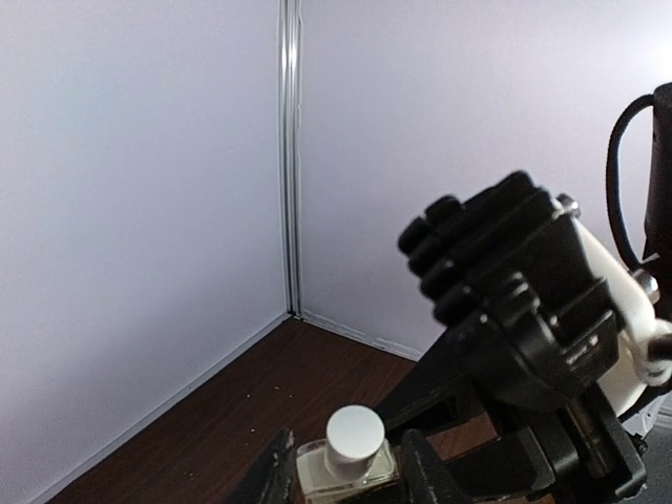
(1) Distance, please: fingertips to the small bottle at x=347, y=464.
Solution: The gap is 0.6 centimetres.
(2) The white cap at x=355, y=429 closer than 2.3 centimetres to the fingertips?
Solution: Yes
